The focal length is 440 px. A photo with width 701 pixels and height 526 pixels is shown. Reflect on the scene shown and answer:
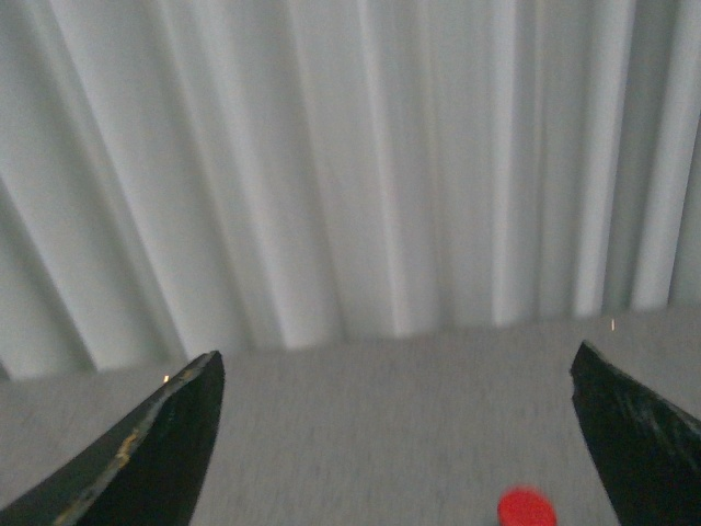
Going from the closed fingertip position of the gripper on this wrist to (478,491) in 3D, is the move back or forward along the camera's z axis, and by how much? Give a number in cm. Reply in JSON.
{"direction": "forward", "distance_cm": 29.8}

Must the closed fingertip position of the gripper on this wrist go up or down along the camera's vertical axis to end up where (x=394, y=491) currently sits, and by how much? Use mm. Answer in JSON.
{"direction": "down", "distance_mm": 189}

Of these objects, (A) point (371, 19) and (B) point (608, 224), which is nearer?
(A) point (371, 19)

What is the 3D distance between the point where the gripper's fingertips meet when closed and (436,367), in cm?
48.9

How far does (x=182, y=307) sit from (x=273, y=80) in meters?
0.329

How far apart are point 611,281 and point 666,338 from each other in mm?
99

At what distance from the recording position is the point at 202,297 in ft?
2.052

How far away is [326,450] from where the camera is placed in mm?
471

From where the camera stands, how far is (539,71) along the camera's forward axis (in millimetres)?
502

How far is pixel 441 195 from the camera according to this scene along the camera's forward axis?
0.565 meters

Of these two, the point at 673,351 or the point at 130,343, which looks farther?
the point at 130,343

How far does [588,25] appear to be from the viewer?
1.572ft

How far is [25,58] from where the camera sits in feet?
1.635

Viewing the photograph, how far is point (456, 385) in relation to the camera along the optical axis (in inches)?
20.94

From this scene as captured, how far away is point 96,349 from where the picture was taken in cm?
65.3

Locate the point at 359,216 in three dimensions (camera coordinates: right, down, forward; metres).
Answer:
(0.013, -0.069, 0.572)

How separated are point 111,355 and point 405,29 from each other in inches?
24.09

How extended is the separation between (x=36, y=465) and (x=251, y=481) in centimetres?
28.4

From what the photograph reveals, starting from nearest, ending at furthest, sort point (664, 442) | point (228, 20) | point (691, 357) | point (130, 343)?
point (664, 442) < point (228, 20) < point (691, 357) < point (130, 343)

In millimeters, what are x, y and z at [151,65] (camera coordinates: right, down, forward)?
(-231, -238, 504)

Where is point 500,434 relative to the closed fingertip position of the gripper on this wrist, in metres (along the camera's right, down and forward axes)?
(0.147, 0.150, 0.351)

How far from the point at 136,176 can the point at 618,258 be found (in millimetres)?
642

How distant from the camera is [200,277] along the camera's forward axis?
2.017 feet

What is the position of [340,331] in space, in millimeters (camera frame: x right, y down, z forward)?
(-15, 93, 659)

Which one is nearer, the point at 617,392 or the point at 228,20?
the point at 617,392

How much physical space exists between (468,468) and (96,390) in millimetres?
534

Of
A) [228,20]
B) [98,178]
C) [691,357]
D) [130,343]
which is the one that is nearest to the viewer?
[228,20]
